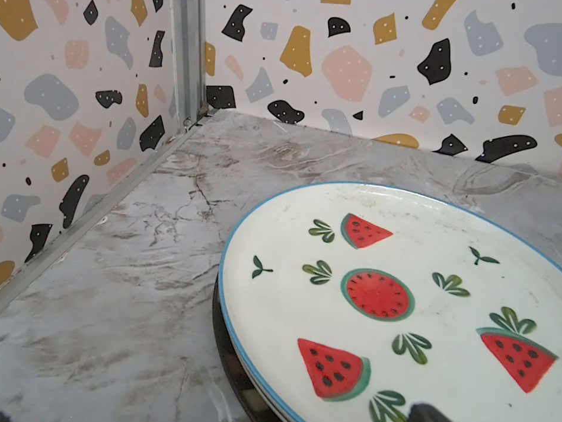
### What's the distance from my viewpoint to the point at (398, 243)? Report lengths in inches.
11.6 inches

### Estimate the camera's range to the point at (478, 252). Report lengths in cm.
29.5 centimeters

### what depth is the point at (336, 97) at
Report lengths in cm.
51.6 centimeters

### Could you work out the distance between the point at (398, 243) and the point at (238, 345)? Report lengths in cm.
14.8 centimeters

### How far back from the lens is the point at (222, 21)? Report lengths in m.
0.502 meters

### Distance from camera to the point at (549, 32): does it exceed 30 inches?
no

